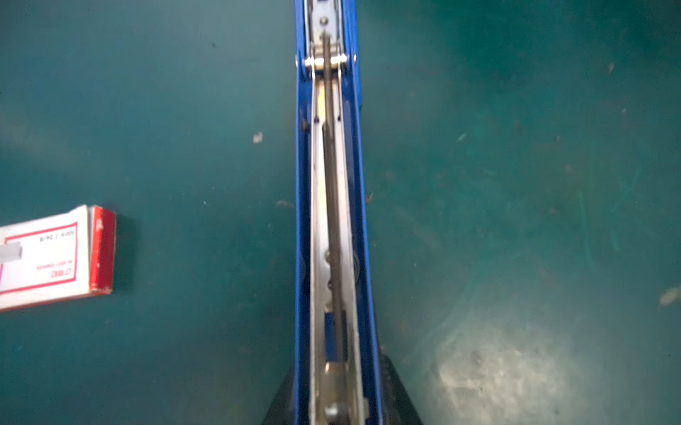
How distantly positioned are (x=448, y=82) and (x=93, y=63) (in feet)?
0.686

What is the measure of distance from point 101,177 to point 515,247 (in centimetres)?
20.7

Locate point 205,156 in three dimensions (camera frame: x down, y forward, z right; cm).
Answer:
(-3.4, 12.5, -6.9)

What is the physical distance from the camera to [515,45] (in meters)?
0.120

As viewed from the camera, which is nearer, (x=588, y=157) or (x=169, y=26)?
(x=588, y=157)

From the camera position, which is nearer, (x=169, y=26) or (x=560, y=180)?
(x=560, y=180)

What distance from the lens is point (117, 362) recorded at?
107mm

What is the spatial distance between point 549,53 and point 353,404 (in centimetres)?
17.2

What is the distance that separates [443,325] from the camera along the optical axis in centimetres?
9.7

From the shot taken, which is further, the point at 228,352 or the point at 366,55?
the point at 366,55

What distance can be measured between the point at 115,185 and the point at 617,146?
24.3 cm

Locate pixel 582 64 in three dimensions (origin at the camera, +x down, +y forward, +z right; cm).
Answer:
(-7.3, 11.5, 11.8)

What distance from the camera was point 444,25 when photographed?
0.127m

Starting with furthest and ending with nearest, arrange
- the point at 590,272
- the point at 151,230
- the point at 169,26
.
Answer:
the point at 169,26 → the point at 151,230 → the point at 590,272

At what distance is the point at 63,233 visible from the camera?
109 mm

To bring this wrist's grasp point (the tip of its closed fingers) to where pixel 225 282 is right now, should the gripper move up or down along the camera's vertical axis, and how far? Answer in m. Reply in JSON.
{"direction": "up", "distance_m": 0.027}

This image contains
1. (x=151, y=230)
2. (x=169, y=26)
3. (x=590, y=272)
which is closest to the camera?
(x=590, y=272)

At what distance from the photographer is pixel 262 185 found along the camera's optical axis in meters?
0.118

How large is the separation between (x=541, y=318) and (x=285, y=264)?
10.7 centimetres

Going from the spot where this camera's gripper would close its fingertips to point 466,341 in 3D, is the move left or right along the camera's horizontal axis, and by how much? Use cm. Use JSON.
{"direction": "right", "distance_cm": 5.3}

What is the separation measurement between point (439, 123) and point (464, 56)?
39 mm

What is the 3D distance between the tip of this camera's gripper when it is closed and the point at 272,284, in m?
0.041

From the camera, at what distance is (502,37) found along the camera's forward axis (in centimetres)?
12.2

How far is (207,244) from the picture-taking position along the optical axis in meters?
0.114

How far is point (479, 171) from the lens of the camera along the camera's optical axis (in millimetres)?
109

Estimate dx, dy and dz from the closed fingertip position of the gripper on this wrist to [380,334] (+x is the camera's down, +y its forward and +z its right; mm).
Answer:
(-9, 5, 19)

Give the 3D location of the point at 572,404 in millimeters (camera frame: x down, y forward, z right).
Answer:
(61, 87, 87)
